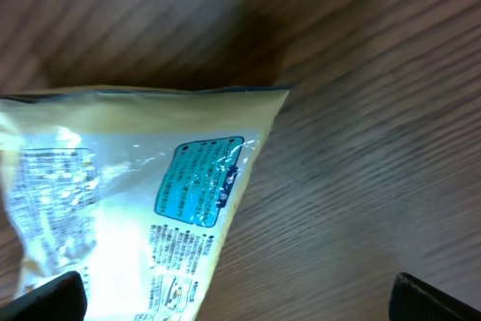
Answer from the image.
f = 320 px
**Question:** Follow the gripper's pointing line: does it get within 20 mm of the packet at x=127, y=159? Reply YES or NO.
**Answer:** NO

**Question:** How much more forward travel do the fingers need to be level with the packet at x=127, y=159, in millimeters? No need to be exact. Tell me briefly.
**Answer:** Estimated 49 mm.

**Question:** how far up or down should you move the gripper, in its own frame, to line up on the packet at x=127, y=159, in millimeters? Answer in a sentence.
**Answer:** Shift 23 mm up.

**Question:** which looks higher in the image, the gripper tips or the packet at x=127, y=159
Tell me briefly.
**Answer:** The packet at x=127, y=159 is higher in the image.

